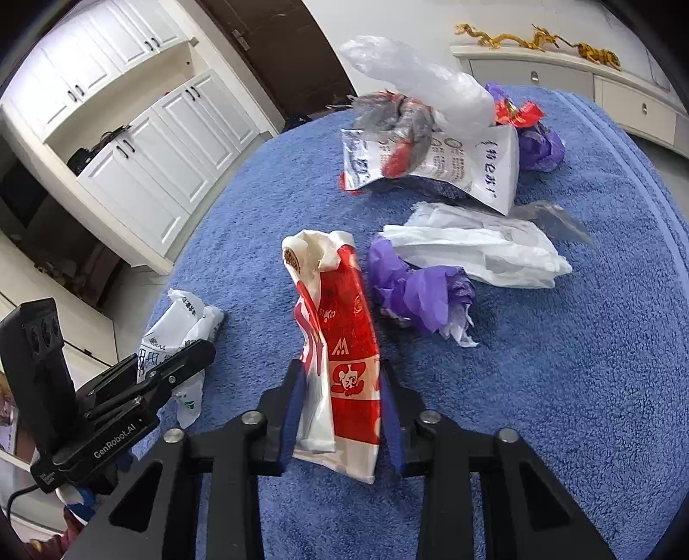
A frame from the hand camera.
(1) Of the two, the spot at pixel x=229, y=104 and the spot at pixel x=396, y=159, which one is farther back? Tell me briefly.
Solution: The spot at pixel x=229, y=104 is more distant.
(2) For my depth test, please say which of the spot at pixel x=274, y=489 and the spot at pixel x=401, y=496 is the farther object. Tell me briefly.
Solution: the spot at pixel x=274, y=489
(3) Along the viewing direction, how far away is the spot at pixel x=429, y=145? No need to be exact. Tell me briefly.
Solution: Looks like 13 cm.
